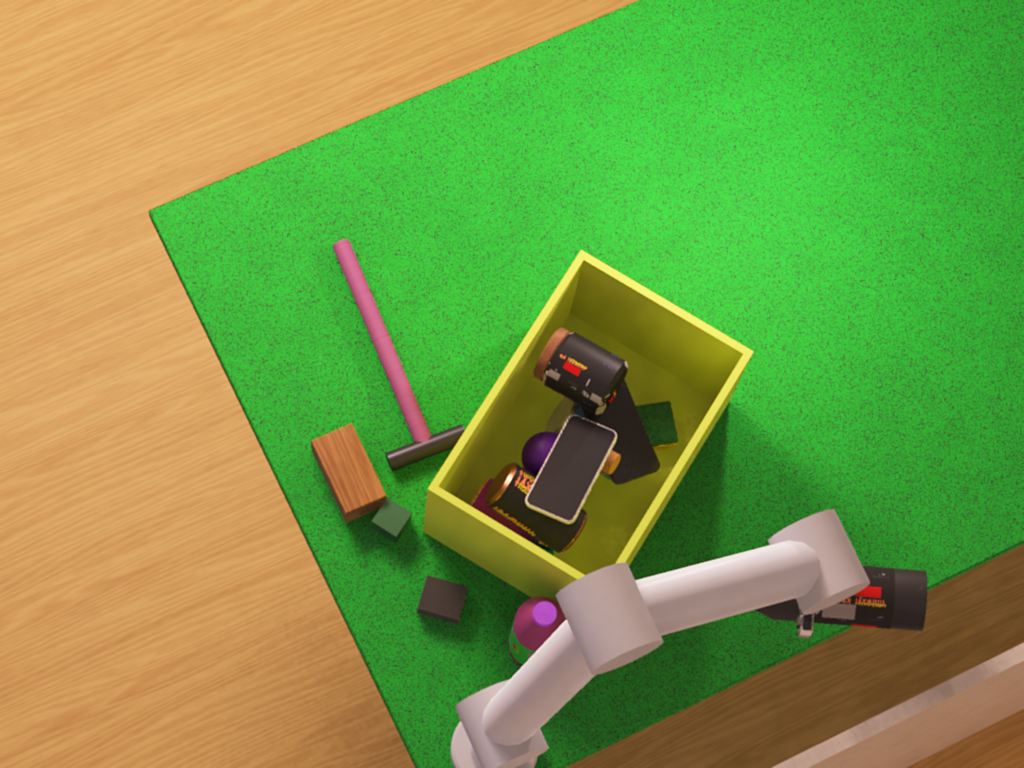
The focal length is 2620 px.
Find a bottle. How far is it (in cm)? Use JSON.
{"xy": [533, 627], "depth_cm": 331.6}
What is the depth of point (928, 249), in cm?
368.1
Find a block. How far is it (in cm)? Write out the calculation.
Position in the image: (442, 599)
Edge pixels: (422, 594), (462, 605)
Size in pixels = √((462 - 422)² + (605 - 594)²) = 41 px
True size ≈ 5.4 cm
Depth = focal length · true size / size in pixels = 2620 · 5.4 / 41 = 345.1 cm
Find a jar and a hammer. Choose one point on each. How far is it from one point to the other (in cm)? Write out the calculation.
Jar: pixel (581, 370), depth ≈ 336.7 cm
Hammer: pixel (393, 371), depth ≈ 355.2 cm
Offset across the image ≈ 25.0 cm
Depth offset = 355.2 - 336.7 = 18.5 cm
Distance = √(offset across the image² + depth offset²) = √(25.0² + 18.5²) = 31.1 cm
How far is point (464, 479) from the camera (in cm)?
353.6
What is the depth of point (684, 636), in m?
3.493
